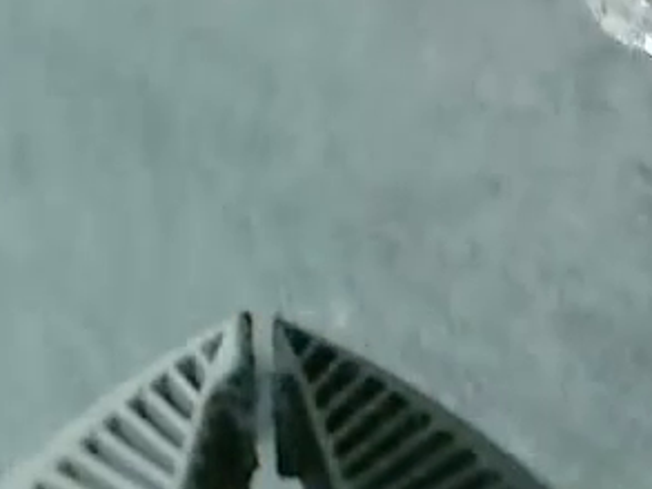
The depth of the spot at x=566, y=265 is 0.342 meters.
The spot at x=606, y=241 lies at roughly 0.348 meters from the camera.
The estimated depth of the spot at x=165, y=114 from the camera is 0.378 meters.
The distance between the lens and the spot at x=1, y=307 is 0.334 meters.
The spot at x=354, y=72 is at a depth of 0.391 meters.
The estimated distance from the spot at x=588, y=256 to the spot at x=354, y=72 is 0.116 meters.
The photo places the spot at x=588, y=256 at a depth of 0.344 meters.
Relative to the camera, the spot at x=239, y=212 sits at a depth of 0.354 meters.
